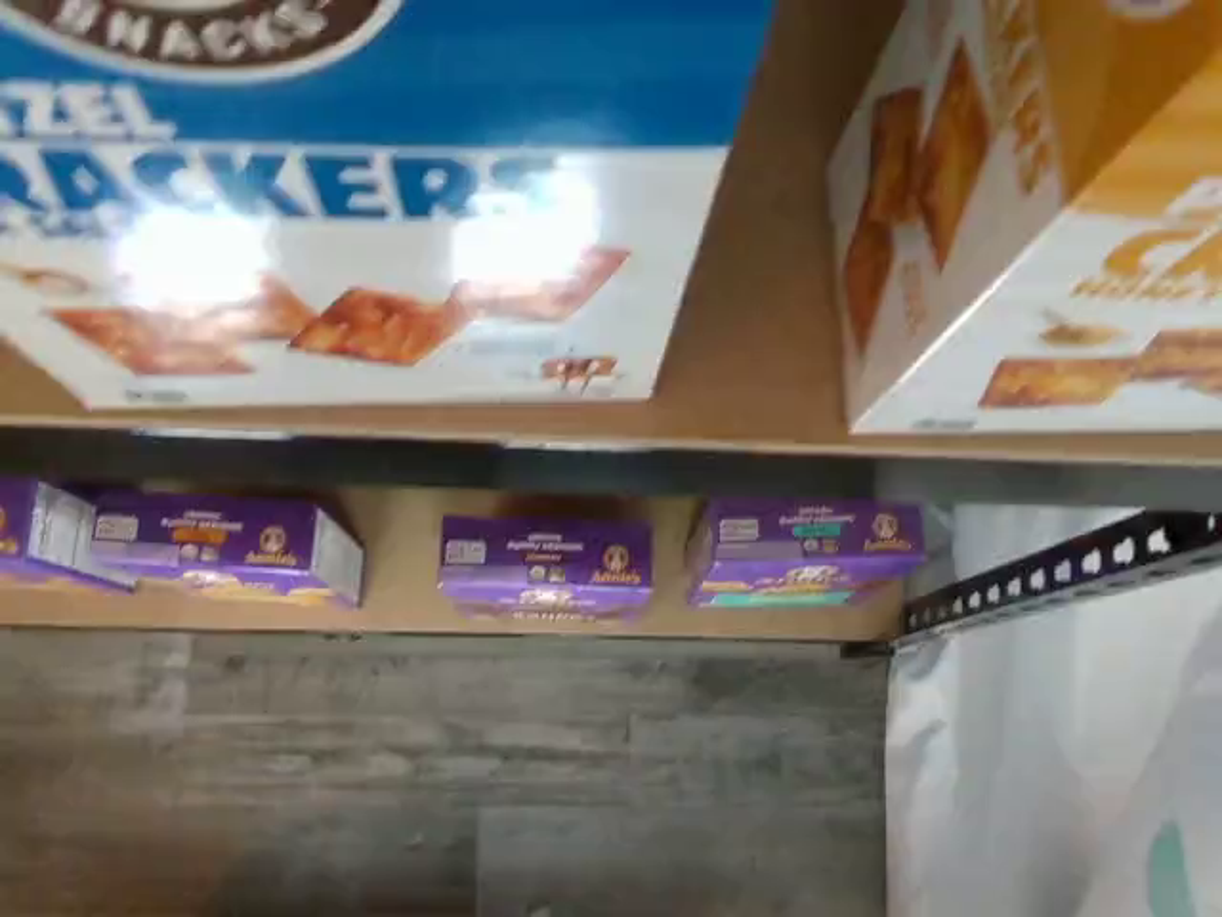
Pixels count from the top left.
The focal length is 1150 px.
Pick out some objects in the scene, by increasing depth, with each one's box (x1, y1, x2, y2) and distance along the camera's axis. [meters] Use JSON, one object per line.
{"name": "blue and white cracker box", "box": [0, 0, 771, 409], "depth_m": 0.181}
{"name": "yellow and white cracker box", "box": [829, 0, 1222, 434], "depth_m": 0.183}
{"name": "purple snack box", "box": [92, 491, 363, 606], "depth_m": 0.734}
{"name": "purple snack box", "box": [439, 516, 651, 621], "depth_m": 0.739}
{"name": "purple snack box", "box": [689, 499, 924, 608], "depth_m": 0.751}
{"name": "purple snack box", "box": [0, 478, 136, 590], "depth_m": 0.755}

